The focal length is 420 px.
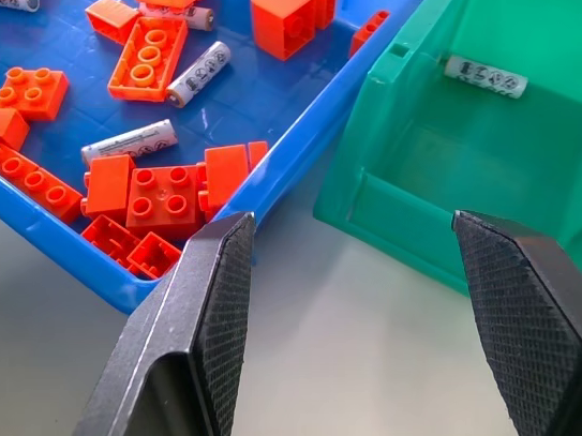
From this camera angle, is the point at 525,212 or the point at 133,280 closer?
the point at 133,280

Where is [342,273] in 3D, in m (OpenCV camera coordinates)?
(0.024, 0.025, 0.195)

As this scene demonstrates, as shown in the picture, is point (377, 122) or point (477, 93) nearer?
point (377, 122)

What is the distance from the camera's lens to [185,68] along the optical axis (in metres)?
0.254

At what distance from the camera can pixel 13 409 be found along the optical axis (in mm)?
165

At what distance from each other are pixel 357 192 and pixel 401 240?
2.9 cm

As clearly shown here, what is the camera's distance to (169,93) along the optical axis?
235mm

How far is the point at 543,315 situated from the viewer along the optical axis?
0.065 meters

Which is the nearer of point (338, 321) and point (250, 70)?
point (338, 321)

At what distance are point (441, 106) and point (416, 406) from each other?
16.6 centimetres

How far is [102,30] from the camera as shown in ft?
0.870

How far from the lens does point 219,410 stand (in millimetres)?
67

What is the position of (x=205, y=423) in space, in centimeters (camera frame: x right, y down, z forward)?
(-1.3, 3.1, 6.5)

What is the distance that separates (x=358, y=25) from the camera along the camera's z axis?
0.890 feet

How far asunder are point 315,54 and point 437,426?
0.212m

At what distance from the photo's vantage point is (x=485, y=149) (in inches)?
9.29

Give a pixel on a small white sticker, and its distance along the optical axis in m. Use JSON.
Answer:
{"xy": [485, 76], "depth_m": 0.250}
